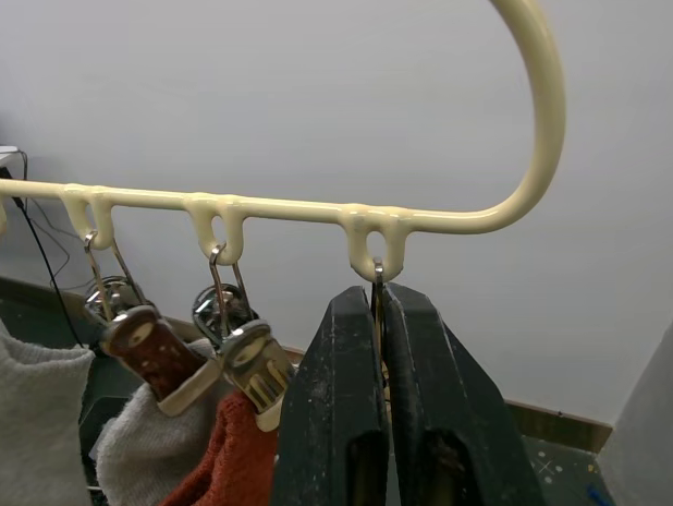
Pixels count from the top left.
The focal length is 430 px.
Query: How far back from the lens is the point at 401,338? (Unit: mm)
Result: 78 millimetres
Query: How far back from the lens is the point at 315,354? (Unit: mm)
Result: 74 millimetres
Query: How far back from the lens is the point at 272,352? (Unit: mm)
Result: 123 millimetres
Query: How far back from the lens is the point at 403,219? (Unit: mm)
Result: 105 millimetres
Query: How far back from the lens is the point at 293,206? (Unit: mm)
Result: 116 millimetres
Query: How far back from the lens is the point at 330,396? (Unit: mm)
Result: 64 millimetres
